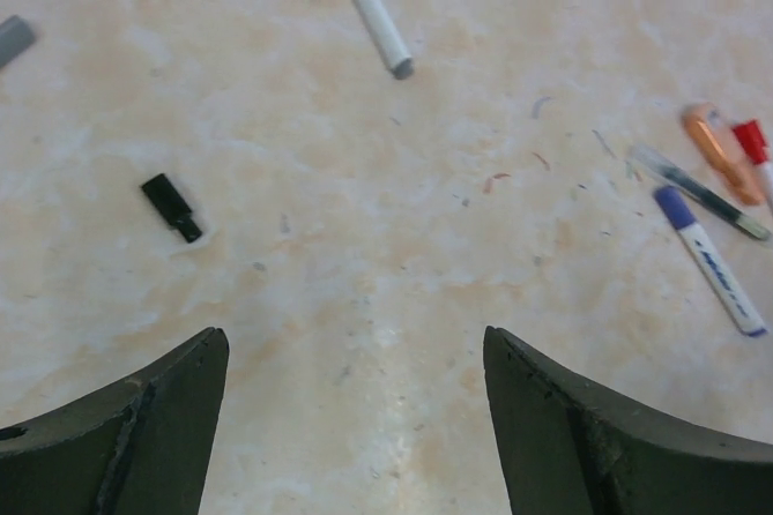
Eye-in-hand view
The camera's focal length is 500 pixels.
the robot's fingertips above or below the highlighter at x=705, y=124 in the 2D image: below
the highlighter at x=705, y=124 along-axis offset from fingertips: 227 millimeters
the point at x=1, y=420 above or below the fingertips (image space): below
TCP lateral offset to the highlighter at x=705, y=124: 247 millimeters right
